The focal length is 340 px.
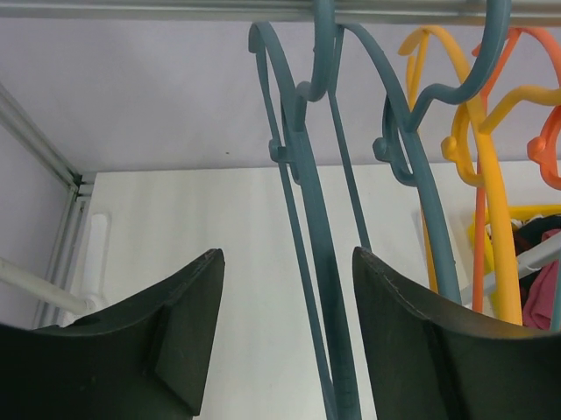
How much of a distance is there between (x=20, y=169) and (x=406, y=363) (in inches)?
28.42

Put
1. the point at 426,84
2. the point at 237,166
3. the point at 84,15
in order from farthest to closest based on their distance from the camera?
the point at 237,166 > the point at 426,84 > the point at 84,15

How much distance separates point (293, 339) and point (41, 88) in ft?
1.893

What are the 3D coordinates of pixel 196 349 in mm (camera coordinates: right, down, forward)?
(-27, 42, 104)

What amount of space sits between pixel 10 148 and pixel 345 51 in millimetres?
575

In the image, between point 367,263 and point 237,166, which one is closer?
point 367,263

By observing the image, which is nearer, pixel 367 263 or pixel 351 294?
pixel 367 263

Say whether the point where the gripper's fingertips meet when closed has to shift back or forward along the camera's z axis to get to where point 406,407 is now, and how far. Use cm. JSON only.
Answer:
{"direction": "back", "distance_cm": 6.9}

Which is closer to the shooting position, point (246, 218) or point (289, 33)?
point (289, 33)

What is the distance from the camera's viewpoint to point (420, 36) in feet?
0.965

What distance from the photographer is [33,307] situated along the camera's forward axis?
0.618 m

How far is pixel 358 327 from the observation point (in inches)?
23.36

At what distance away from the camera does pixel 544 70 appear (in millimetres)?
564

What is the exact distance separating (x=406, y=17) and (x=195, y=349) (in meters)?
0.128

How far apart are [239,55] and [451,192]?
51.6 centimetres

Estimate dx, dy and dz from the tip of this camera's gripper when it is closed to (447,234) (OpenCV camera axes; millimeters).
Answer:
(77, -8, 14)

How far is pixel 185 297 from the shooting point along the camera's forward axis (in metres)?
0.093

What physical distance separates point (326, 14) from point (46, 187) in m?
0.735

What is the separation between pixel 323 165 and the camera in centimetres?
75.0

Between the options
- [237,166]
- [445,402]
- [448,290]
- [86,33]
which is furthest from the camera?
[237,166]

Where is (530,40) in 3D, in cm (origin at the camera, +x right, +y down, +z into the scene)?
(37.1, -25.7, 51.2)

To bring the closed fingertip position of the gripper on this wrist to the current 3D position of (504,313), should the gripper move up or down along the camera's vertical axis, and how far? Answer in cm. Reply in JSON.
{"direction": "down", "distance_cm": 2.8}

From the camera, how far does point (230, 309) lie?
23.67 inches

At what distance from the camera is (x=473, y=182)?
0.637 ft

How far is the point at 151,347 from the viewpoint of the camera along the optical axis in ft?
0.234

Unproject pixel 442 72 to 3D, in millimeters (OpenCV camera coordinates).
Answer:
(255, -225, 550)

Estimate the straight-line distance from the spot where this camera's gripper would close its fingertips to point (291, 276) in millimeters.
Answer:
495
